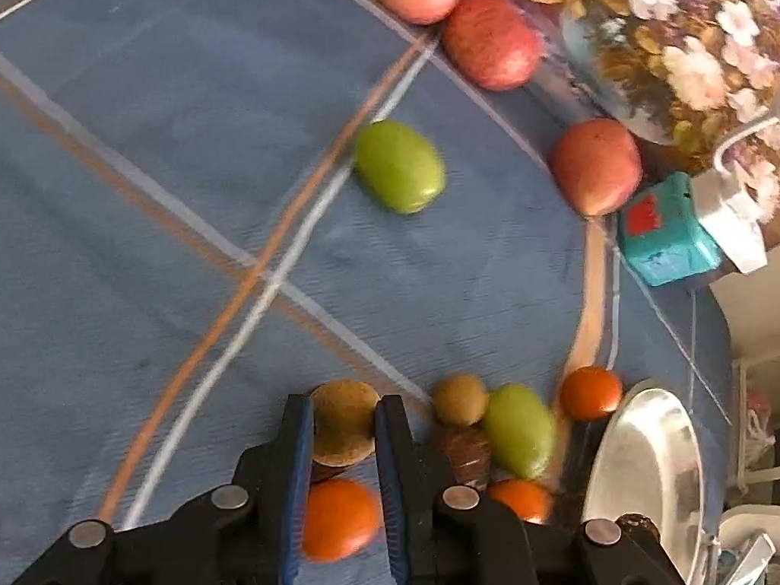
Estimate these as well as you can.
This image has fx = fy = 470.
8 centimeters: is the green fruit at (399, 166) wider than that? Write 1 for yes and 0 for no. 0
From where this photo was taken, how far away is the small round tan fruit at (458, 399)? Maybe 20.7 centimeters.
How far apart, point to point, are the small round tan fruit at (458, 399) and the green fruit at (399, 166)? Approximately 11.4 centimeters.
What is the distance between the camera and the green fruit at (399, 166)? Estimated at 21.9 centimeters.
